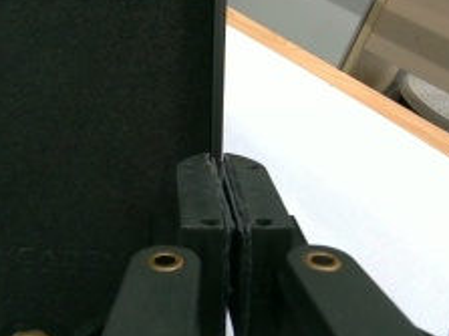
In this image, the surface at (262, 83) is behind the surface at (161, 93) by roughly 25 centimeters.
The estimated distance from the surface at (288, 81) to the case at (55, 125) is 31 centimeters.
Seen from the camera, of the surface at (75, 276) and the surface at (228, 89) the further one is the surface at (228, 89).
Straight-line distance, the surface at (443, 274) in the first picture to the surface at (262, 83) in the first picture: 21 centimeters.
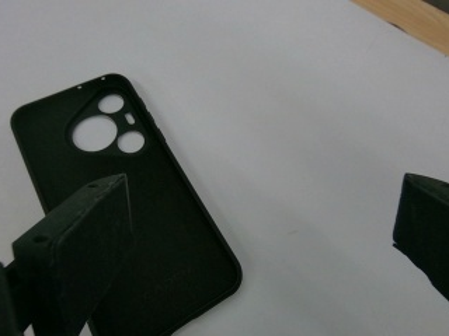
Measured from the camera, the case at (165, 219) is 18 centimeters away.
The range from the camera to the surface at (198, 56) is 24 centimeters.
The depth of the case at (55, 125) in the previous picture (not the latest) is 13 centimeters.
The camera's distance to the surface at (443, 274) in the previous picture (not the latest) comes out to 27 centimeters.
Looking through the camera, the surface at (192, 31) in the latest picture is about 25 centimeters away.
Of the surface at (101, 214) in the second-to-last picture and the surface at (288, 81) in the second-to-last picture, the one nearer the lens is the surface at (101, 214) in the second-to-last picture.
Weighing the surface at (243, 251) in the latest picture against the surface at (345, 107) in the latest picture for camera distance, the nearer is the surface at (243, 251) in the latest picture.
